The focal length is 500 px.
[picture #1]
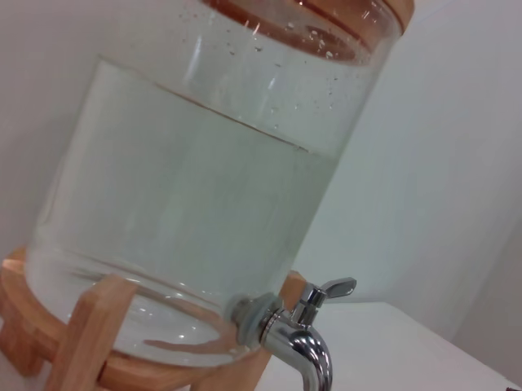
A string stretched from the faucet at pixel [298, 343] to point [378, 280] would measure 63 centimeters.
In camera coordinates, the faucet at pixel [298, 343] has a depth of 25 centimeters.
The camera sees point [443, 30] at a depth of 66 centimeters.
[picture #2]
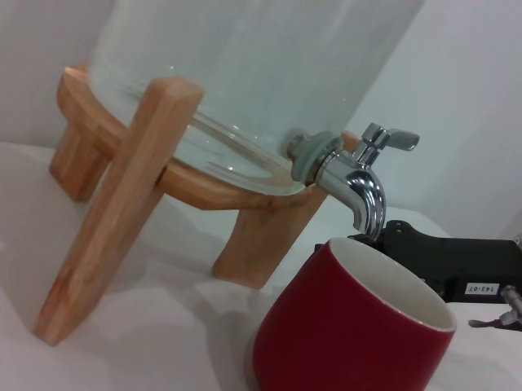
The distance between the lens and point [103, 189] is 21 centimeters.
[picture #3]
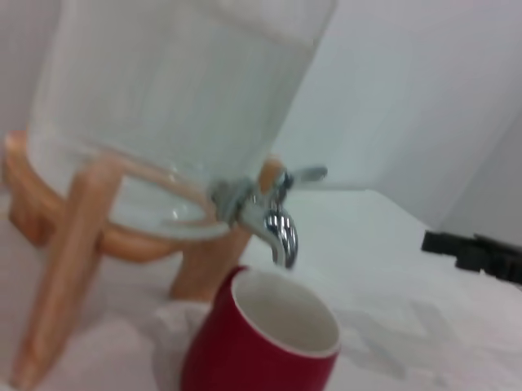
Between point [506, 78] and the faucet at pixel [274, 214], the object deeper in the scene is point [506, 78].
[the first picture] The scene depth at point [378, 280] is 85 centimeters.
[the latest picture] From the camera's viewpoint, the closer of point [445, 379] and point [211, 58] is point [211, 58].
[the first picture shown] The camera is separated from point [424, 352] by 75 centimeters.
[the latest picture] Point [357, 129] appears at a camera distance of 79 centimeters.
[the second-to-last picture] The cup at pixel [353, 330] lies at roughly 22 centimeters from the camera.
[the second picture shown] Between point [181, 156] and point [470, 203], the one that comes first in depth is point [181, 156].
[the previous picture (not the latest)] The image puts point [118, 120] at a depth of 24 centimeters.
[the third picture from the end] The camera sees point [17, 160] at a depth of 36 centimeters.
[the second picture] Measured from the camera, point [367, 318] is 21 centimeters away.
